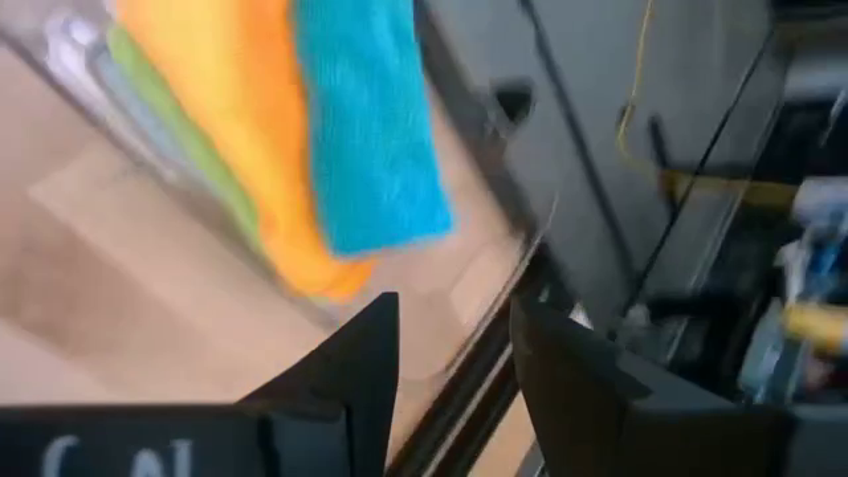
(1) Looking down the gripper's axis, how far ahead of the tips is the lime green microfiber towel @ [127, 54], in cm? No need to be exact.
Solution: approximately 13 cm
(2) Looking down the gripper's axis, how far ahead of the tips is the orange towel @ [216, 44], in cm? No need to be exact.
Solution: approximately 9 cm
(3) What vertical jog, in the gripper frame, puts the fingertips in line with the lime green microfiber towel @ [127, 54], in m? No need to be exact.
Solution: up: 0.07 m
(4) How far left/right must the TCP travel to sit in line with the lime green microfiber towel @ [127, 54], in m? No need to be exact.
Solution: left: 0.15 m
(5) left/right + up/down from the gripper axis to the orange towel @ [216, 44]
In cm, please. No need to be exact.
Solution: left: 10 cm; up: 7 cm
